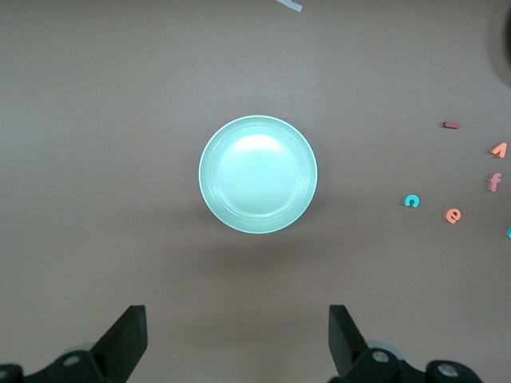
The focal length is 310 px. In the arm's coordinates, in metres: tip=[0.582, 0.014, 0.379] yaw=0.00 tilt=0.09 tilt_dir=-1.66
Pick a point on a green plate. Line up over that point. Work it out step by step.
Green plate: at (257, 175)
Spot straight below the gripper: (253, 191)
Error right in the picture ~ 0.007 m
Error up in the picture ~ 0.027 m
Picture right, in the arm's axes = (cos(yaw), sin(yaw)) = (cos(0.00), sin(0.00)) = (1.000, 0.000)
Picture up, in the arm's axes = (-sin(yaw), cos(yaw)) = (0.000, 1.000)
Move = error right * picture right + error up * picture up = 0.007 * (1.000, 0.000) + 0.027 * (0.000, 1.000) = (0.007, 0.027) m
Target = tip + move = (0.582, 0.014) + (0.007, 0.027) = (0.589, 0.041) m
Length of the move = sqrt(0.007**2 + 0.027**2) = 0.028 m
Lined up before moving (within 0.02 m)? 0.028 >= 0.02, so no
